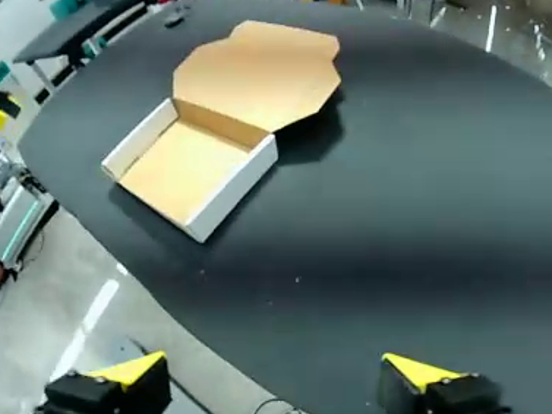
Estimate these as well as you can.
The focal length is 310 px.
Guess how far point (254,237) is from the lens. -> It's about 32.8 cm away.
What's the distance to point (240,193) from the camera position? -> Roughly 34.5 cm.
How far is point (44,275) from where the picture was taken? -> Its depth is about 128.3 cm.
how far point (47,218) from point (44,275) -> Around 37.7 cm.
